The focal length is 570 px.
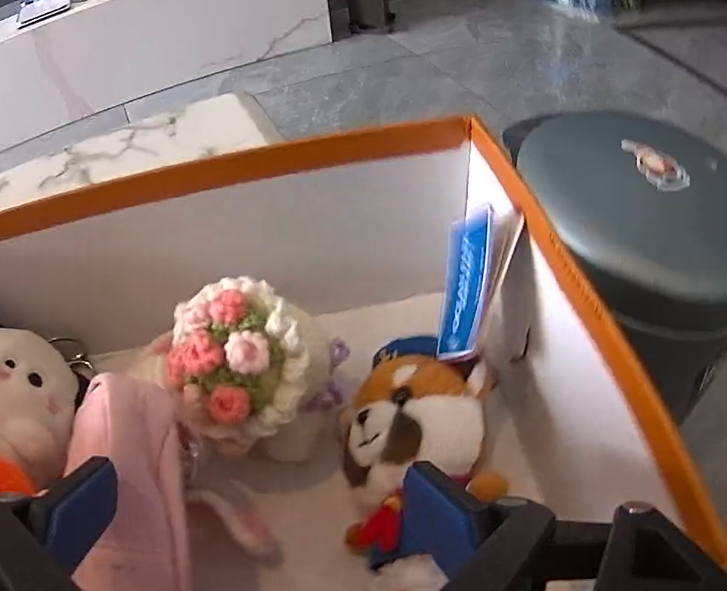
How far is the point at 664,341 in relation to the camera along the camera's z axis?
0.373m

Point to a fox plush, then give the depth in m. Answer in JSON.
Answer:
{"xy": [416, 422], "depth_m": 0.205}

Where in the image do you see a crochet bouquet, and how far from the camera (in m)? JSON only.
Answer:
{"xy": [246, 357], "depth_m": 0.204}

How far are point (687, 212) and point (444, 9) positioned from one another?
1.599 m

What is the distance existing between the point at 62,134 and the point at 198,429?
1408 millimetres

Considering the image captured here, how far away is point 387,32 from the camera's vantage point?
5.246ft

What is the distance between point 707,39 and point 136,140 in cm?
208.8

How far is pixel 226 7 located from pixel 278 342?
1.414 meters

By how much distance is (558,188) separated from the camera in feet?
1.357

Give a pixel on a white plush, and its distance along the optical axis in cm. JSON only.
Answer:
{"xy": [3, 388], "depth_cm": 21.3}

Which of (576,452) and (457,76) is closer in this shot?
(576,452)

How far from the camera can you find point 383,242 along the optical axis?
0.959 feet

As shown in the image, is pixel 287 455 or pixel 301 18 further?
pixel 301 18

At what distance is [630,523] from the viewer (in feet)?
0.279

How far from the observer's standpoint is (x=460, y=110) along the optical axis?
1277 millimetres

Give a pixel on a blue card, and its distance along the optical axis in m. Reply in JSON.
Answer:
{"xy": [466, 291], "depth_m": 0.223}

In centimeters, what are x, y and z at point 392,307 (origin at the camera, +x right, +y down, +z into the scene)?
(1.6, 0.6, 32.2)

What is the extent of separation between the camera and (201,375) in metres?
0.208

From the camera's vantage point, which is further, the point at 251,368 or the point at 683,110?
the point at 683,110

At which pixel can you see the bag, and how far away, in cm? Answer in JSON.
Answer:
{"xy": [138, 477], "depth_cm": 15.7}

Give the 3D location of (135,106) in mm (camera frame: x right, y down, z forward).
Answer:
(-581, -508, 1383)

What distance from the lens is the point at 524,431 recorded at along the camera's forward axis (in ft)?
0.831
